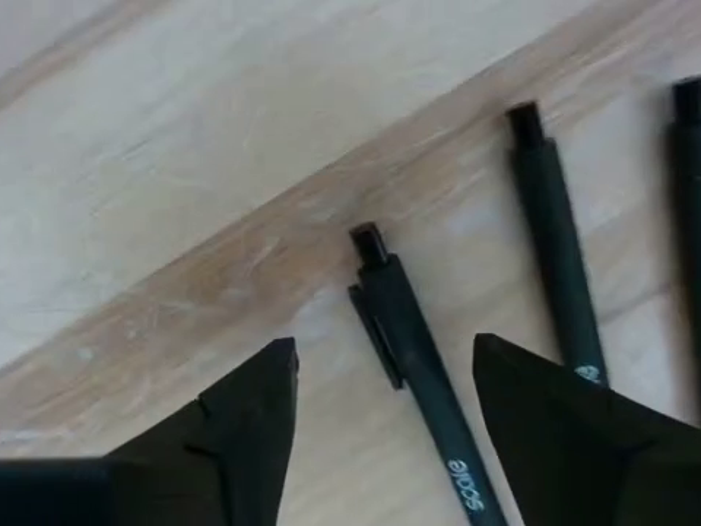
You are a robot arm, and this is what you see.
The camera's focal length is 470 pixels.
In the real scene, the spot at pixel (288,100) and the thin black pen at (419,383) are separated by 0.071 m, point to point.
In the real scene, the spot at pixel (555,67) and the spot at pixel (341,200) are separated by 0.055 m, point to point.
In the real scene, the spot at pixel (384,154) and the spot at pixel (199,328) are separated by 0.057 m, point to point.
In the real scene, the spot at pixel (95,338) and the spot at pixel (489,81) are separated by 0.104 m, point to point.
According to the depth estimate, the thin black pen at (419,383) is 0.115 m from the camera.
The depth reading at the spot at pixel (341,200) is 0.105 m.
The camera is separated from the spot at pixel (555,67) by 0.104 m.
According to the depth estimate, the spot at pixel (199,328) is 0.108 m from the camera.
